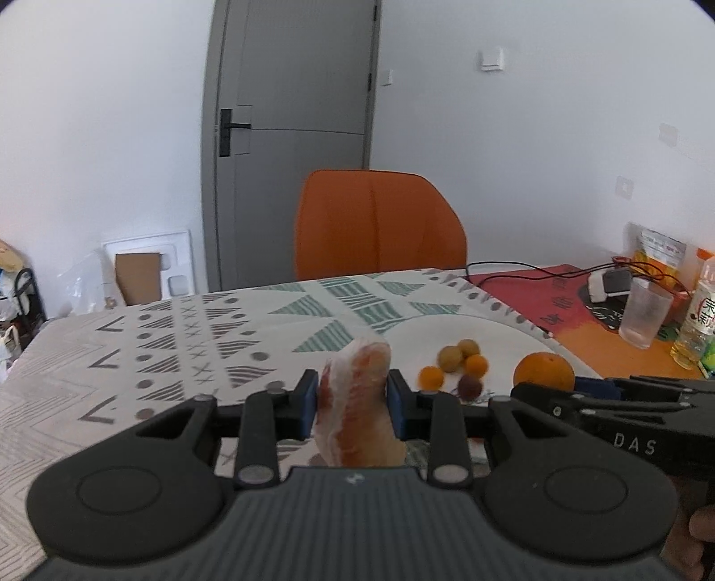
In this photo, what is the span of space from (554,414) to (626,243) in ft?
2.56

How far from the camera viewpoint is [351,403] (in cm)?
12.4

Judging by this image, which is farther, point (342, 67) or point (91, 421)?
point (342, 67)

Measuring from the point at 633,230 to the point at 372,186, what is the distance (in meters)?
0.69

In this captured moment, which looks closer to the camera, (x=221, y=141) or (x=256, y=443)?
(x=256, y=443)

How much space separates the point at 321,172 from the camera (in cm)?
73.2

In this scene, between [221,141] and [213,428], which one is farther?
[221,141]

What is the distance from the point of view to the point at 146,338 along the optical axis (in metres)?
0.33

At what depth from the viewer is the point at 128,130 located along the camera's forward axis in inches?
43.11

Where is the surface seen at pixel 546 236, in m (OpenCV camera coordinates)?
(0.570, -0.185, 0.856)

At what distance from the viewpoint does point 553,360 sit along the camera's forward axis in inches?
6.97

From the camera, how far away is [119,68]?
3.054ft

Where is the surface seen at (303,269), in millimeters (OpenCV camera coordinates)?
(-105, -59, 672)

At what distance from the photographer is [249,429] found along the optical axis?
7.6cm

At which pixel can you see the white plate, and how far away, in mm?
(505, 333), 342 mm

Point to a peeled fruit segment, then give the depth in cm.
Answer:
(355, 402), 12.5 cm

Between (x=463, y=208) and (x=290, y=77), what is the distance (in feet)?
3.39

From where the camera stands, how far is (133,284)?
4.345ft

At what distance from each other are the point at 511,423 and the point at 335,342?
0.953ft
